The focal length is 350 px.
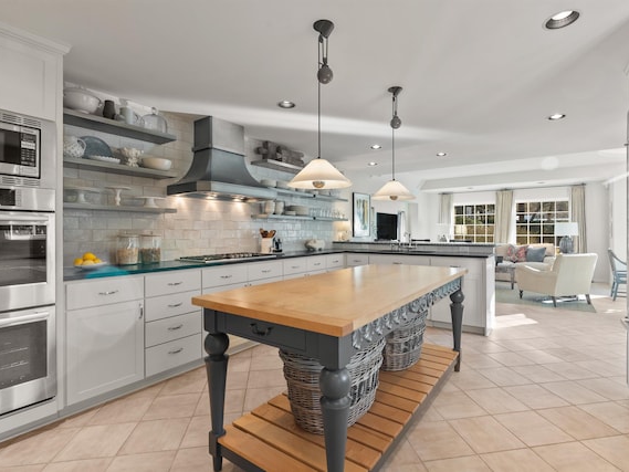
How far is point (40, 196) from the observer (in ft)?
7.20

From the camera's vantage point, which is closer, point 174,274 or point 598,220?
point 174,274

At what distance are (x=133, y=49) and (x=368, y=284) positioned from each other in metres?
2.19

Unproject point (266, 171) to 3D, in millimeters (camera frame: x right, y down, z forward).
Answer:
(-651, -886, 4853)

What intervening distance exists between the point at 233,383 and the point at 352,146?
3451 mm

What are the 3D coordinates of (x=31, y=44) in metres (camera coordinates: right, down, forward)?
(-1.72, -1.17, 2.21)

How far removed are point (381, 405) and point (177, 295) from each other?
1.85 meters

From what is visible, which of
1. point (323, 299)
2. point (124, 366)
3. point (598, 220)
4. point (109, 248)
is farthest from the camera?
point (598, 220)

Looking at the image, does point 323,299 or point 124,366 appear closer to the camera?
point 323,299

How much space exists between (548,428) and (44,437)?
120 inches

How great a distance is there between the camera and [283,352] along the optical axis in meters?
1.88

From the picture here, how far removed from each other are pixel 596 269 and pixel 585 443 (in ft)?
26.2

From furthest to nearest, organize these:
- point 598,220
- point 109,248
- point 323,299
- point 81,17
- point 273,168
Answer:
point 598,220, point 273,168, point 109,248, point 81,17, point 323,299

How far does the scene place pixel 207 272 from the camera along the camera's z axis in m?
3.19

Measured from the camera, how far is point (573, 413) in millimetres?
2219

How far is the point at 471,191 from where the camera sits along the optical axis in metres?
10.3

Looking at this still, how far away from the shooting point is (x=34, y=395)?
2171mm

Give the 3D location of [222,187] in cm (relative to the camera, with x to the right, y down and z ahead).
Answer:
(-90, -48, 348)

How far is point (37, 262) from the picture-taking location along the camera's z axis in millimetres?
2191

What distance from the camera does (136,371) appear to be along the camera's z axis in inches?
106

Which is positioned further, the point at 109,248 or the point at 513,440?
the point at 109,248

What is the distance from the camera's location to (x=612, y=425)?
2076mm

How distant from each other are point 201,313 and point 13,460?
143cm
